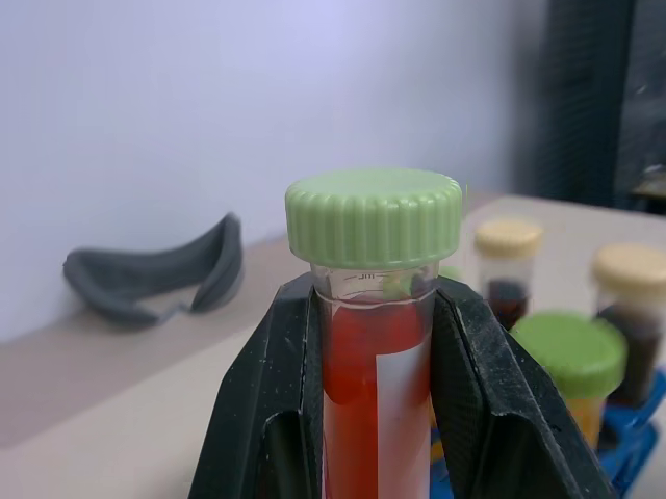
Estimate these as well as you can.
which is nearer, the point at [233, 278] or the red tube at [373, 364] the red tube at [373, 364]
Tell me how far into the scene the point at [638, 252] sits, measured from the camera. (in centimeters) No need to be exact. 18 centimeters
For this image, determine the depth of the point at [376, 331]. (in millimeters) 75 millimeters
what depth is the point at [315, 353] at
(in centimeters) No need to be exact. 7 centimeters
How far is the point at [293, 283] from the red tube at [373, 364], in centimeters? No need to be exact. 2 centimeters
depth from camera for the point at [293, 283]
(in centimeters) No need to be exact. 9 centimeters
